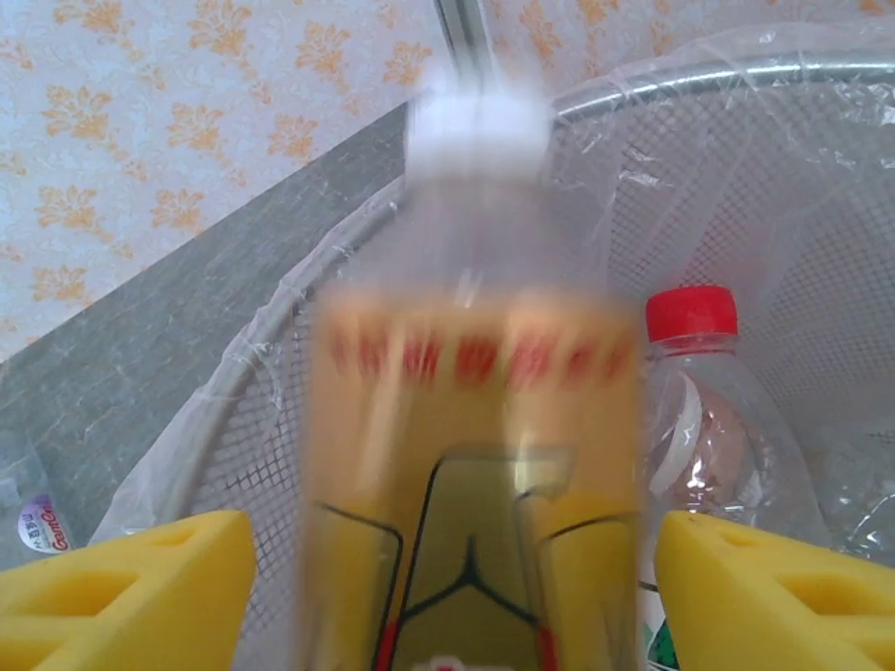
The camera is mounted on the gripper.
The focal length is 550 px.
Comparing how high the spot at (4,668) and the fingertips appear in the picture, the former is lower.
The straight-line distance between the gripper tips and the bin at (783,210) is 138 millimetres.
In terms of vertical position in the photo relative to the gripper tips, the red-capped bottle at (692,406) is further up.
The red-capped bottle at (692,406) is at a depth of 207 millimetres.
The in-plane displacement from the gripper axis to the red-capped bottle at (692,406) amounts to 91 millimetres to the right and 44 millimetres down.
